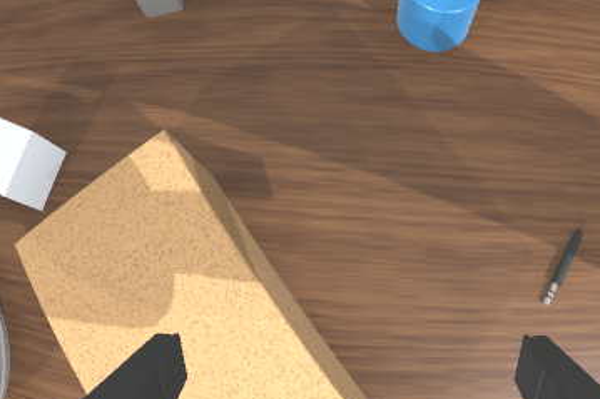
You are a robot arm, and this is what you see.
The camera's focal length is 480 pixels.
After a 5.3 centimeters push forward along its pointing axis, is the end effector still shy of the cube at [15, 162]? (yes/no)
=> Yes.
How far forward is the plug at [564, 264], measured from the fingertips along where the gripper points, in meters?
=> About 0.124 meters.
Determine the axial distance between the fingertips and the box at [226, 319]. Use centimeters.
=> About 4.6 centimeters.
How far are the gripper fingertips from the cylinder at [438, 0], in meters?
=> About 0.209 meters.
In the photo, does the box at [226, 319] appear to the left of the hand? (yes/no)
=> Yes.
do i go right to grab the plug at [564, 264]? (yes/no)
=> Yes.
